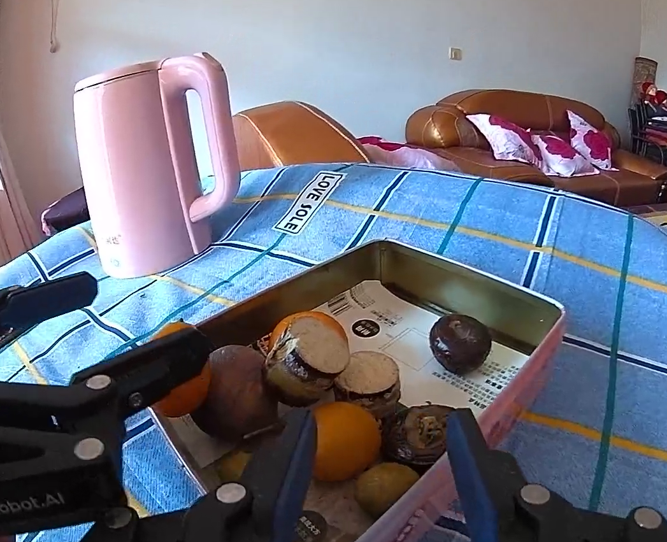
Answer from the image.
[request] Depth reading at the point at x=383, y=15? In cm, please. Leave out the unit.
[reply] 208
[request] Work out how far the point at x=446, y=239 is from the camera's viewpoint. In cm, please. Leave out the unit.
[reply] 33
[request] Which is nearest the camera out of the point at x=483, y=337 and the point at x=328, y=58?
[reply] point at x=483, y=337
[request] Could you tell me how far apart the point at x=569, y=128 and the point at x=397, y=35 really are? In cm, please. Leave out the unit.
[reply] 145
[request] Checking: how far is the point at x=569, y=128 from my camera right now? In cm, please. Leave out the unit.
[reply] 243
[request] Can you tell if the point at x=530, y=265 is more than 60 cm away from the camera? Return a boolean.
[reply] false
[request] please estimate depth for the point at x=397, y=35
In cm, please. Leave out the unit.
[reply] 217
